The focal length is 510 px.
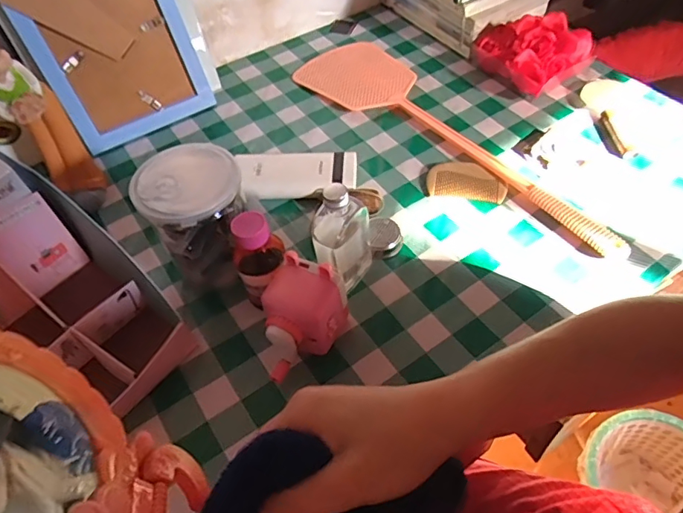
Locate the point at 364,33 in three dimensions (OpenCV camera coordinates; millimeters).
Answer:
(36, -334, 770)

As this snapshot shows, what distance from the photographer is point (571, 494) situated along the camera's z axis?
0.54 meters

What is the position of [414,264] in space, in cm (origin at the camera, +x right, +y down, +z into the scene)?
(7.4, 0.8, 50.2)

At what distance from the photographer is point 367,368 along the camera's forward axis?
0.44 meters

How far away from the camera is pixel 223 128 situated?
0.66 m

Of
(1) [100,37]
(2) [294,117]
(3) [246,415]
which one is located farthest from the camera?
(2) [294,117]

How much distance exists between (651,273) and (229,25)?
0.61 metres

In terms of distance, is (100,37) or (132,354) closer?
(132,354)

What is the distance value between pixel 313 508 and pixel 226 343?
0.24m

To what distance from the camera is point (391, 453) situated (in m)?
0.25

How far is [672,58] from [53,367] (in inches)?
42.61

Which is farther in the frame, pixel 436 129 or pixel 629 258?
pixel 436 129

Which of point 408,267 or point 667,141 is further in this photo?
point 667,141

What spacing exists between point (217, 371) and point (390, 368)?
151 mm

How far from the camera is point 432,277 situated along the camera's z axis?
49.2cm

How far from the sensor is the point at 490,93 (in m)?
0.68

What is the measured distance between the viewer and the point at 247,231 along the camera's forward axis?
417 millimetres

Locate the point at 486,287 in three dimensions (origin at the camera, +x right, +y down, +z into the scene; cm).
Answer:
(13.8, 2.9, 47.5)

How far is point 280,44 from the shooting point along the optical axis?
763 millimetres

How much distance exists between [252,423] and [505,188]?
351 millimetres

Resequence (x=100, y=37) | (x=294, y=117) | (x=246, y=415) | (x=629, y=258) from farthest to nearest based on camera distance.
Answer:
(x=294, y=117)
(x=100, y=37)
(x=629, y=258)
(x=246, y=415)

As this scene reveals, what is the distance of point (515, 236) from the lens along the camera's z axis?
0.52 metres
